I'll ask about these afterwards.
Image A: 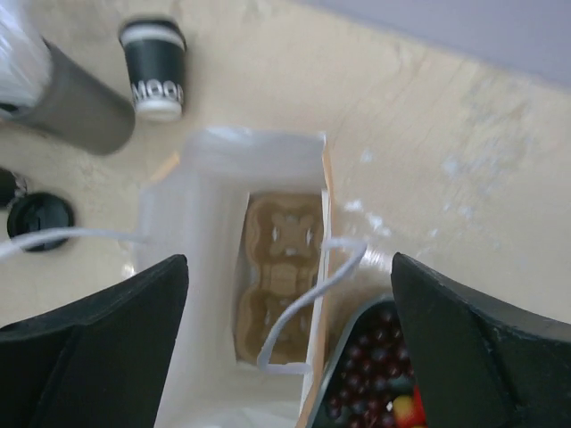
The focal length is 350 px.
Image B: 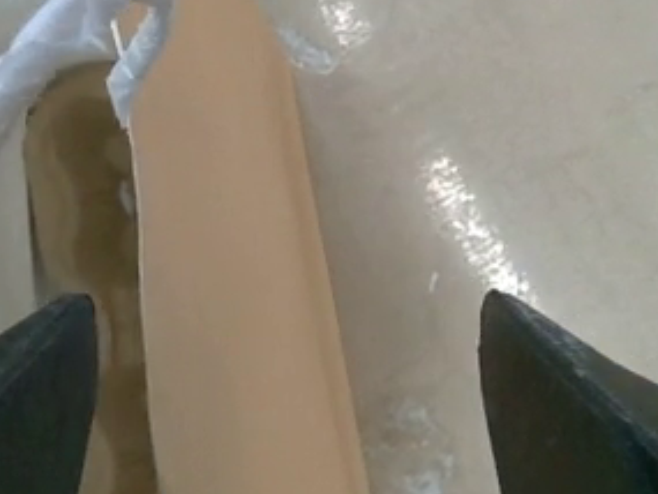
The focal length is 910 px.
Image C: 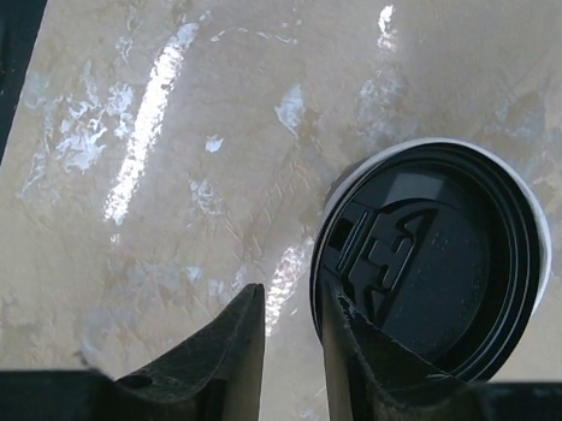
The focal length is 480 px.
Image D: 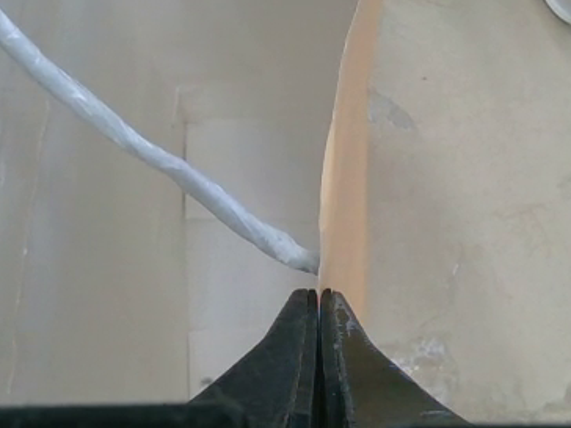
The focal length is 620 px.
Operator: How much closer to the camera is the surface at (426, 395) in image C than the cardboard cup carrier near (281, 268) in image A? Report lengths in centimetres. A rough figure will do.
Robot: 43 cm.
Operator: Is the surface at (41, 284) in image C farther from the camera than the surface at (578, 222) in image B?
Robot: No.
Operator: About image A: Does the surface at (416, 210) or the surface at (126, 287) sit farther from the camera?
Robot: The surface at (416, 210).
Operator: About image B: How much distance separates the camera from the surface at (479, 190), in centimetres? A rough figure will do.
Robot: 40 cm.
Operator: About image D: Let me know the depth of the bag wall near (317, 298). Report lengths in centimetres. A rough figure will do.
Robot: 14 cm.
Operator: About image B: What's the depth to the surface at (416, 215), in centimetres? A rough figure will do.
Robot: 40 cm.
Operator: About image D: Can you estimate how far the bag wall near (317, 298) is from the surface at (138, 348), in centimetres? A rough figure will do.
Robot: 28 cm.
